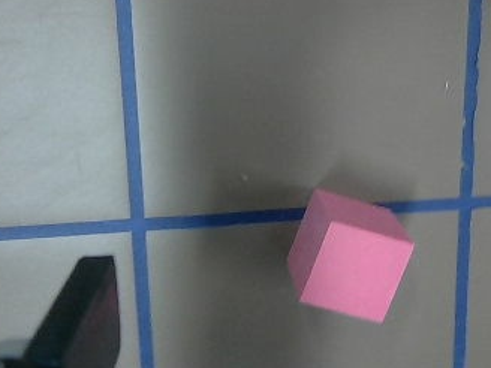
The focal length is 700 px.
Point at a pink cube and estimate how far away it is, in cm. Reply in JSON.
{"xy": [352, 249], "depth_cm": 44.2}
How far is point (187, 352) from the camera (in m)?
0.511
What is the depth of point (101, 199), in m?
0.477
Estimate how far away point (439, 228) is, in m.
0.514
